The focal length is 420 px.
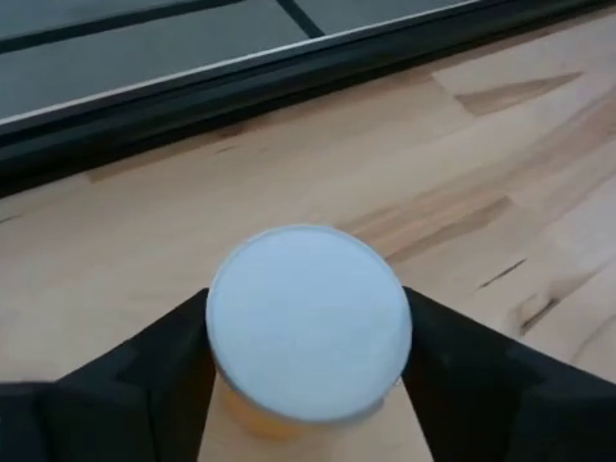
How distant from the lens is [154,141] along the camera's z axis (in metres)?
0.190

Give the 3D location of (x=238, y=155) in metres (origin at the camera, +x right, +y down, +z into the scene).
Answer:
(-0.034, -0.036, 0.197)

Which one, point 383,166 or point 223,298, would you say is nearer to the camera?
point 223,298

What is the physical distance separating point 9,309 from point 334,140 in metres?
0.160

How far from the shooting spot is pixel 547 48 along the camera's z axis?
11.80 inches

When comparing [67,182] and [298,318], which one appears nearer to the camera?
[298,318]

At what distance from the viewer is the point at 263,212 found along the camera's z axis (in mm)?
183

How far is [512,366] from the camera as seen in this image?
66 mm

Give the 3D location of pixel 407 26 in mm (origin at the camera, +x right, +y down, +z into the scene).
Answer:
(60, -125, 260)

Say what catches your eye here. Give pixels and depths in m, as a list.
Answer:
- white cap (306, 320): 0.087 m

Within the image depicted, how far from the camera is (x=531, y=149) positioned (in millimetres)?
239

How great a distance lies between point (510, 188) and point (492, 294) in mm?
66

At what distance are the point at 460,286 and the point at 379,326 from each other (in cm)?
10.6

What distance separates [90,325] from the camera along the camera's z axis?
0.467 ft

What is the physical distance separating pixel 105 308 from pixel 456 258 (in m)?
0.147

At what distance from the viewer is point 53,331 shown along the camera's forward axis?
0.138m

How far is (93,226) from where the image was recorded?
16.3 centimetres

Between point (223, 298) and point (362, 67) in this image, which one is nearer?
point (223, 298)
